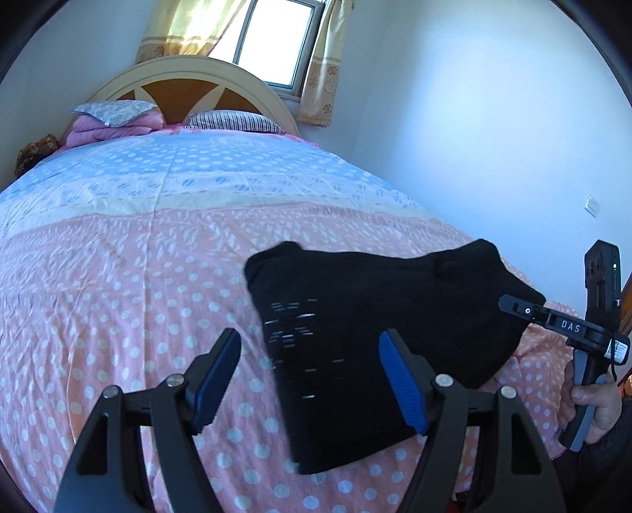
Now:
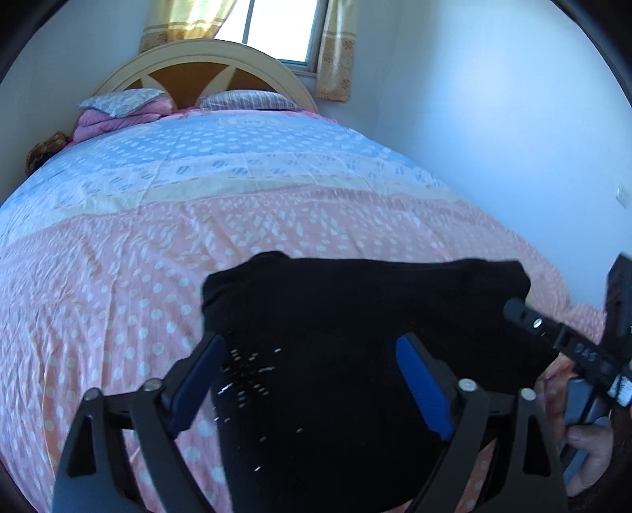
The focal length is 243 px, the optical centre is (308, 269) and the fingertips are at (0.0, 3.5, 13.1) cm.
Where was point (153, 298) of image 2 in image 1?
[190, 284]
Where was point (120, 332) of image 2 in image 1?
[160, 313]
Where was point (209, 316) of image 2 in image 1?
[254, 291]
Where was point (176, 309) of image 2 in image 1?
[215, 292]
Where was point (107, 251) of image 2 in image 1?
[130, 247]
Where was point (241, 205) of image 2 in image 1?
[251, 216]
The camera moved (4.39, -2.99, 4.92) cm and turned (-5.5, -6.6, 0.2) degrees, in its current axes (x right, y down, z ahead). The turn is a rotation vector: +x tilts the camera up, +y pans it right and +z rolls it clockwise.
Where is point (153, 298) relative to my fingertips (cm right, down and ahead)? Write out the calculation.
In image 1: (190, 284)
Lens distortion: too large to triangulate
Depth ≈ 17.2 cm
Right of the camera ≈ -13.0 cm
Down from the camera ≈ 2.4 cm
Offset = (right, down, depth) - fingertips = (-13.0, 2.4, 17.2) - (0.0, 3.5, 13.1) = (-13.0, -1.1, 4.1) cm
Between the fingers? no
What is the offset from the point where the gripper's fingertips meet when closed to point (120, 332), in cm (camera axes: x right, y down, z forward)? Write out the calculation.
In image 1: (160, 313)
Lens distortion: too large to triangulate
Depth ≈ 14.3 cm
Right of the camera ≈ -14.8 cm
Down from the camera ≈ 4.9 cm
Offset = (right, down, depth) - fingertips = (-14.8, 4.9, 14.3) - (0.0, 3.5, 13.1) = (-14.8, 1.4, 1.2) cm
Between the fingers? no
